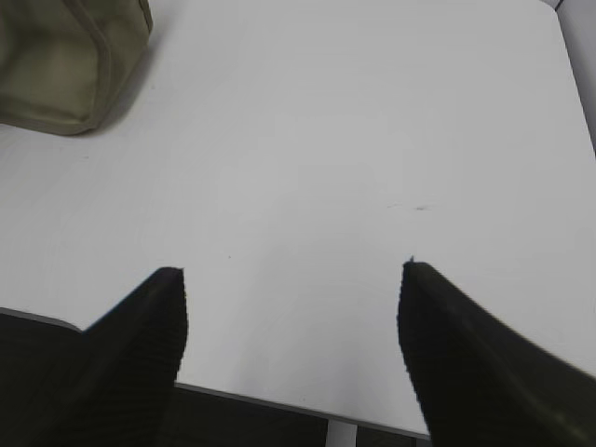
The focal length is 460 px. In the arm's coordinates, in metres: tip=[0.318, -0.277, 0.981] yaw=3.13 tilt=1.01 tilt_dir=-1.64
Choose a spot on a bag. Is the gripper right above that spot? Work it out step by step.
Bag: pixel (65, 65)
Going straight down, the gripper lands at: (261, 425)
Error right in the image: about -0.174 m
Error up in the image: about 0.270 m
Image right, in the arm's axes = (cos(yaw), sin(yaw)) = (cos(3.13), sin(3.13)) = (-1.000, 0.012)
Image up, in the arm's axes = (-sin(yaw), cos(yaw)) = (-0.012, -1.000)
Move = error right * image right + error up * image up = -0.174 * (-1.000, 0.012) + 0.270 * (-0.012, -1.000) = (0.171, -0.272) m
New position = tip + move = (0.318, -0.277) + (0.171, -0.272) = (0.489, -0.549) m
Distance to move = sqrt(0.171^2 + (-0.272)^2) = 0.321 m
Lined up (within 0.02 m)? 0.321 >= 0.02, so no
